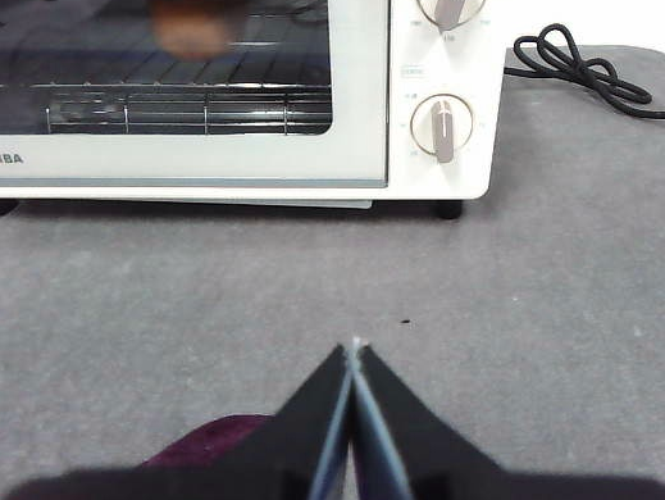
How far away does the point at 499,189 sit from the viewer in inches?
17.08

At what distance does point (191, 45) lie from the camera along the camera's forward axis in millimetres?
329

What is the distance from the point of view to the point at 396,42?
315 millimetres

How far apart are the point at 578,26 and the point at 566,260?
1.672 feet

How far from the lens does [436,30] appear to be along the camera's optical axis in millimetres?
308

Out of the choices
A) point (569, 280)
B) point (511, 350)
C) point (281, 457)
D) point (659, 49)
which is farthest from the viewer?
point (659, 49)

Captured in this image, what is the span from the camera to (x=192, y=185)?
0.38 m

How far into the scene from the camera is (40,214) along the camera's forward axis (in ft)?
1.37

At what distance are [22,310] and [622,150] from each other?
463mm

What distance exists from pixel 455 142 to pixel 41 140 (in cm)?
25.5

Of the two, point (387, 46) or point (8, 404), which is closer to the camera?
point (8, 404)

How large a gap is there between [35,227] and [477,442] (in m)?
0.32

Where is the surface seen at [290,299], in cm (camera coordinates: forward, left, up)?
(33.2, 2.4, -2.8)

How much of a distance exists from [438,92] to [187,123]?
0.500 feet

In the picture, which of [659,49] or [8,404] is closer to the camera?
[8,404]

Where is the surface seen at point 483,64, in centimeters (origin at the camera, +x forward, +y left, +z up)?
(31.8, -8.4, 10.3)

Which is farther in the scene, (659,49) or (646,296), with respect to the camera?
(659,49)

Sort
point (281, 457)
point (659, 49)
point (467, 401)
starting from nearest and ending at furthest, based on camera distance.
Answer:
point (281, 457)
point (467, 401)
point (659, 49)

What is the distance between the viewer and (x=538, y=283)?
338 mm

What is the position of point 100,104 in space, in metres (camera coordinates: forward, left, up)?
(0.354, 0.139, 0.087)

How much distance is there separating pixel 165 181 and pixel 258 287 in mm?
99

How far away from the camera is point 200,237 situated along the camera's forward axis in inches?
15.29

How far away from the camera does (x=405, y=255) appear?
1.199 feet
